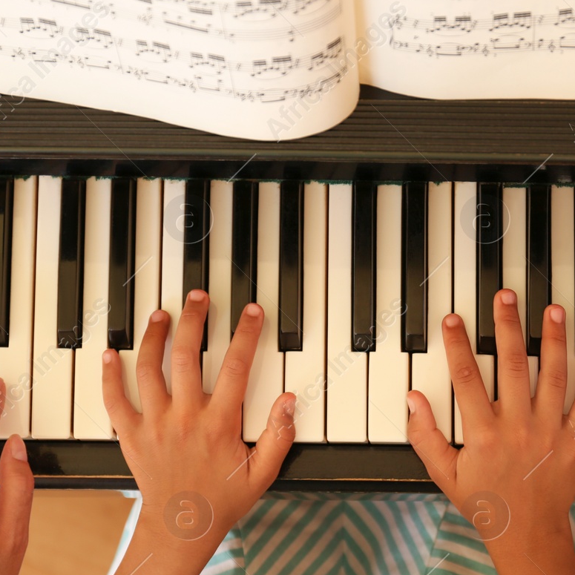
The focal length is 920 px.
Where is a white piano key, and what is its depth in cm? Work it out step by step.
Location: (467, 286)
Edge pixels: (463, 181), (463, 442)
Size in pixels = 442 - 181 = 261 px
Physical size ≈ 14.7 cm
Distance from the camera = focal length * physical size / size in pixels = 920 * 14.7 / 261 = 51.8 cm
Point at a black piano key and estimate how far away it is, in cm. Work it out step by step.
Location: (488, 262)
Edge pixels: (485, 353), (490, 183)
Size in pixels = sqrt((490 - 485)^2 + (353 - 183)^2) = 170 px
Physical size ≈ 9.5 cm
Distance from the camera = focal length * physical size / size in pixels = 920 * 9.5 / 170 = 51.4 cm
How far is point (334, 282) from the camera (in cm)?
51.5
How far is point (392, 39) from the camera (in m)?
0.43
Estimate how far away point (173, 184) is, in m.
0.52
